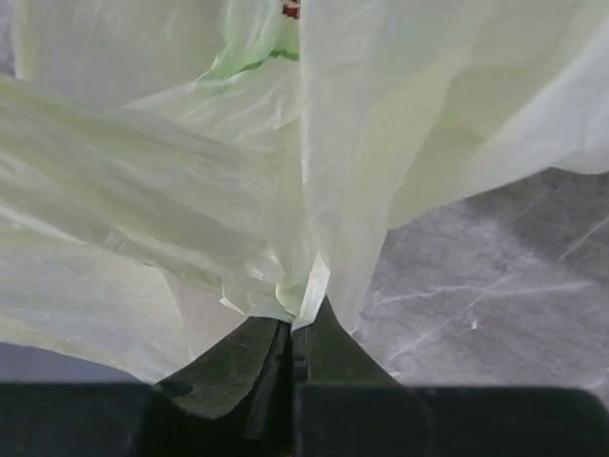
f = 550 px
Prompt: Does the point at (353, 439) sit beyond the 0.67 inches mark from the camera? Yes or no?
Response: Yes

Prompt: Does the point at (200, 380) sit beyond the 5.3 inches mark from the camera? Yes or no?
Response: No

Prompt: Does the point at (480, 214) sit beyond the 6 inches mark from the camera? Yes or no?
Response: Yes

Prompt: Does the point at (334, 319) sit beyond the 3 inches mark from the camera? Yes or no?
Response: Yes

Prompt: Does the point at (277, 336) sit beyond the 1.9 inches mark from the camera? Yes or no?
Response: Yes

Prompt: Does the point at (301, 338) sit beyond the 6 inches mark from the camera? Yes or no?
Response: No

